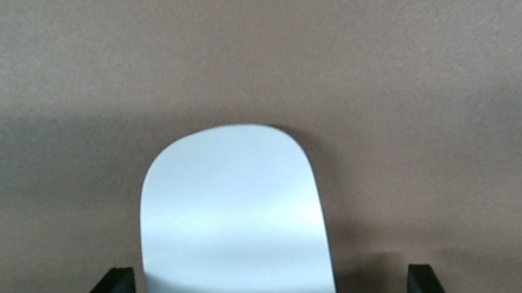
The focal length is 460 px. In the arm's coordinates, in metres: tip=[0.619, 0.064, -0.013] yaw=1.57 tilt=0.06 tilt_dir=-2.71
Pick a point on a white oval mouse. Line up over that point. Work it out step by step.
White oval mouse: at (240, 273)
Going straight down, the gripper lands at: (273, 275)
Gap right in the picture: about -0.008 m
Gap up in the picture: about 0.009 m
Picture right, in the arm's axes = (cos(yaw), sin(yaw)) = (cos(1.57), sin(1.57)) = (0.001, 1.000)
Picture up, in the arm's axes = (-sin(yaw), cos(yaw)) = (-1.000, 0.001)
Move = gap right * picture right + gap up * picture up = -0.008 * (0.001, 1.000) + 0.009 * (-1.000, 0.001) = (-0.009, -0.008) m
Goal = tip + move = (0.619, 0.064) + (-0.009, -0.008) = (0.610, 0.056) m
Length of the move = sqrt((-0.009)^2 + (-0.008)^2) = 0.012 m
Lined up to begin with (within 0.02 m)? 0.012 < 0.02, so yes
